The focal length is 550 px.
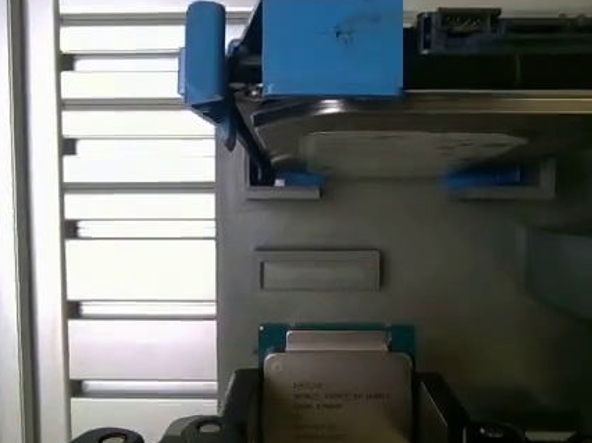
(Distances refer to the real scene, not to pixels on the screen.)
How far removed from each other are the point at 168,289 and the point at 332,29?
19.0 centimetres

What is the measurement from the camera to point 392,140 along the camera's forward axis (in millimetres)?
145

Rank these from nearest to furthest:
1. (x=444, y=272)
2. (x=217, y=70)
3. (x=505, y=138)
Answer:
(x=217, y=70), (x=505, y=138), (x=444, y=272)

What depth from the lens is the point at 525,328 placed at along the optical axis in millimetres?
255

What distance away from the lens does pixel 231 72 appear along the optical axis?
10.6 centimetres

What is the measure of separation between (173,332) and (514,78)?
20.6 cm

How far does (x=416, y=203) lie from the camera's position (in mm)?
254

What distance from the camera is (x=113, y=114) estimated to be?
0.26 meters

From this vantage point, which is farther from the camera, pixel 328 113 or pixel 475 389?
pixel 475 389

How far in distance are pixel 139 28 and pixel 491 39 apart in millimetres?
200

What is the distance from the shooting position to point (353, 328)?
0.15m

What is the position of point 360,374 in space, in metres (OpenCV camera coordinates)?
(0.016, 0.039, 0.139)

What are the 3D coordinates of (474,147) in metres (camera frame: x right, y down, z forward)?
(0.051, -0.021, 0.158)

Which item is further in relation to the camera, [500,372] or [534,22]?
[500,372]

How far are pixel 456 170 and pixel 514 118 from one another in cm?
10.4

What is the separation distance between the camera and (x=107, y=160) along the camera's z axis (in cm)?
26.4

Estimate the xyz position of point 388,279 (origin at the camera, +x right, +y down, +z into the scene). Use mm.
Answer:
(43, 27, 255)

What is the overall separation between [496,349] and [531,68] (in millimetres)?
182

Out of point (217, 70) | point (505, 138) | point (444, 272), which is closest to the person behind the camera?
point (217, 70)

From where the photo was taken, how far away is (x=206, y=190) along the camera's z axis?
26.2 cm

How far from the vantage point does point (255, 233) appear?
0.838 ft

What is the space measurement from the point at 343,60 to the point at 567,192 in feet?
0.63
